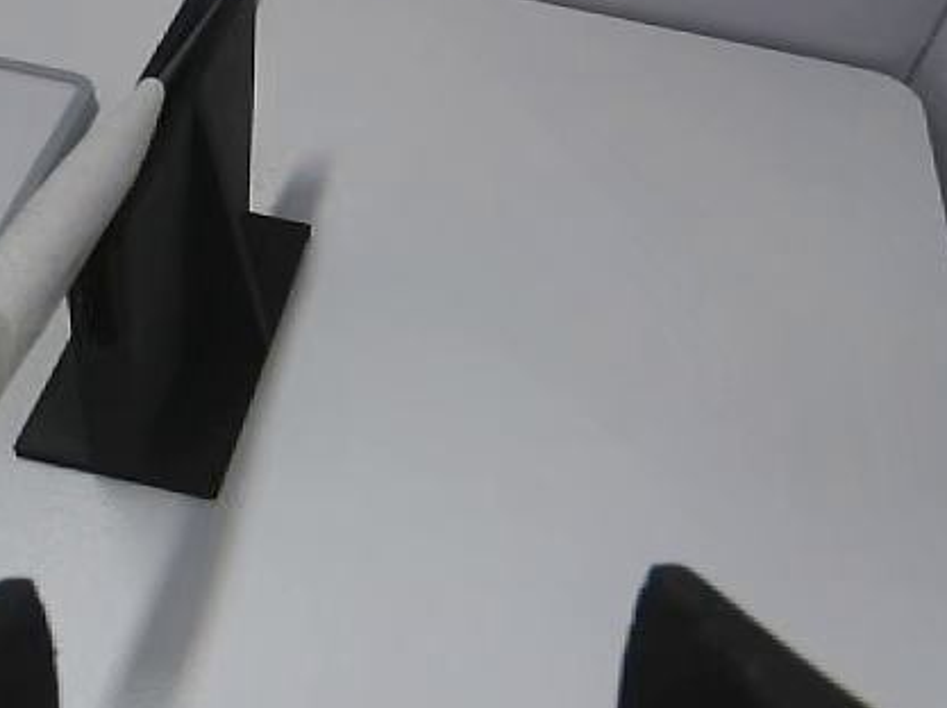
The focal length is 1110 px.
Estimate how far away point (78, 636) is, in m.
0.37
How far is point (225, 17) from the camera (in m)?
0.39
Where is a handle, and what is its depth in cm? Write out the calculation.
Location: (28, 268)
Edge pixels: (9, 223), (80, 267)
Size in the image = √((80 − 9)² + (267 − 223)²) = 84 px
Real size ≈ 2.0 cm
Distance = focal length × real size / size in the image = 1110 × 2.0 / 84 = 26.4 cm
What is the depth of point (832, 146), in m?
0.59
